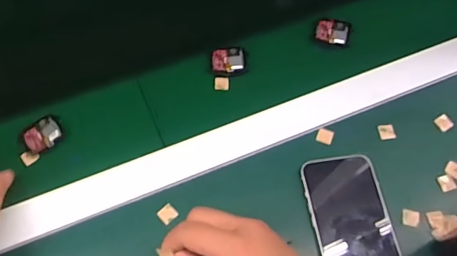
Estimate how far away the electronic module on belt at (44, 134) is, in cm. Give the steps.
Edge pixels: (25, 149), (61, 125)
Actual size ≈ 4.6 cm
Size in pixels = sqrt((61 - 25)^2 + (149 - 125)^2) = 43 px
Focal length ≈ 420 px
Depth = focal length * actual size / size in pixels = 420 * 4.6 / 43 = 44.9 cm
